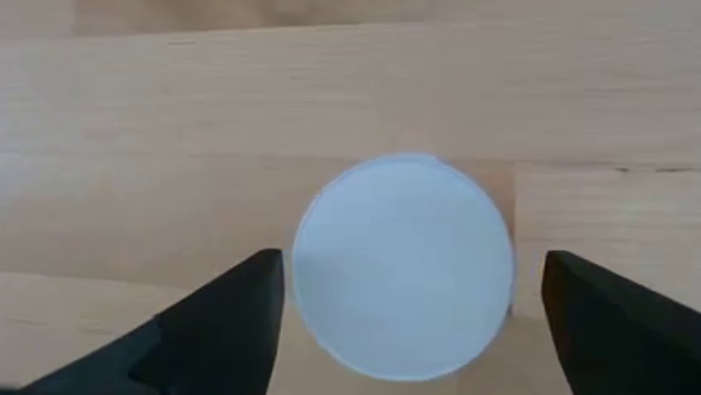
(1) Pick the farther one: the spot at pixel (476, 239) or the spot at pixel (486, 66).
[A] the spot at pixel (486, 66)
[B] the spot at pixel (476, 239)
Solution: A
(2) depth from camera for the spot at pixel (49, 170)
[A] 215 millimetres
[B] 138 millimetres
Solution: A
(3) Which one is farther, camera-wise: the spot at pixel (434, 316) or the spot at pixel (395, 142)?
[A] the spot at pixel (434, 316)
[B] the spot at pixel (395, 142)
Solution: B
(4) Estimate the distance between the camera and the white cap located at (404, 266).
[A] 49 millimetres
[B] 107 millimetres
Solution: B
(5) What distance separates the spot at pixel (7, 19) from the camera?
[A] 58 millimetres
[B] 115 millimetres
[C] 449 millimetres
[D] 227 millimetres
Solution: D
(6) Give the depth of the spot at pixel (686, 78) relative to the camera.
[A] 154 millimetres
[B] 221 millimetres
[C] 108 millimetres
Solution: A
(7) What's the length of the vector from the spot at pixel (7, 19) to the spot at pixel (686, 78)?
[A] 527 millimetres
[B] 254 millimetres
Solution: B
